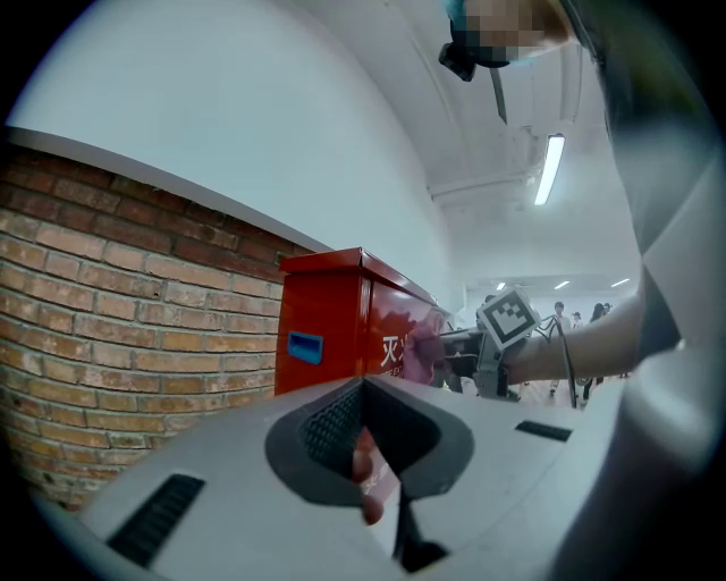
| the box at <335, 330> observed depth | 20.7 cm |
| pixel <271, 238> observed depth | 52.6 cm |
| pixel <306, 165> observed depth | 47.4 cm |
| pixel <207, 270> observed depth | 36.8 cm |
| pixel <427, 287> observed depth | 156.6 cm |
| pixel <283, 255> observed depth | 56.3 cm |
